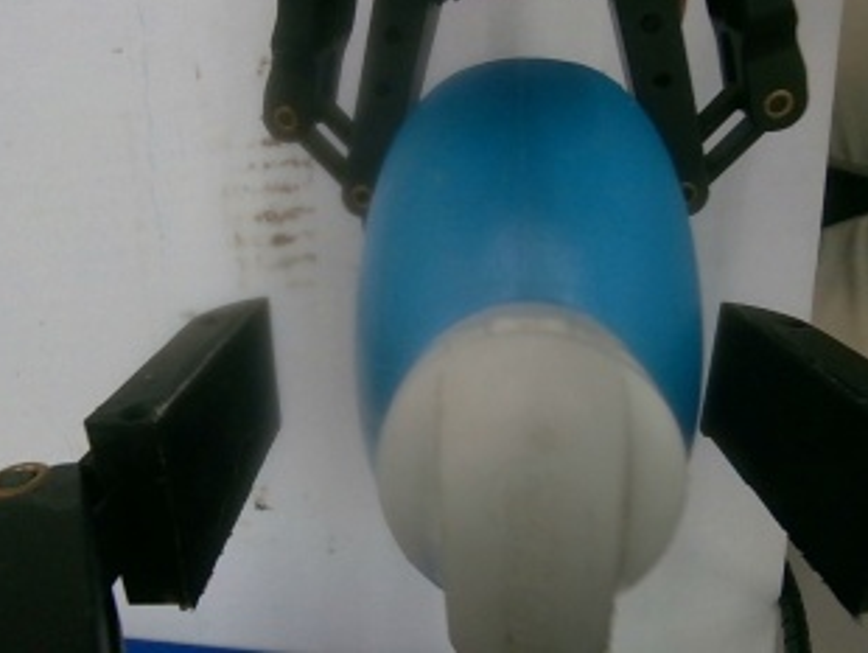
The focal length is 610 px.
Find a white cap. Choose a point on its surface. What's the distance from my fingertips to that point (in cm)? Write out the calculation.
Where the fingertips would meet: pixel (483, 357), depth ≈ 11.4 cm
White cap: pixel (533, 452), depth ≈ 6.3 cm
Forward = object depth - fingertip depth = 6.3 - 11.4 = -5.1 cm
Right of the fingertips ≈ 0.1 cm
Down from the fingertips ≈ 0.7 cm
Total distance = √(forward² + right² + down²) = √((-5.1)² + 0.1² + 0.7²) = 5.1 cm
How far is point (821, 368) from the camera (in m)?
0.078
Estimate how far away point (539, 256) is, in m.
0.082
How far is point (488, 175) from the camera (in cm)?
9.0
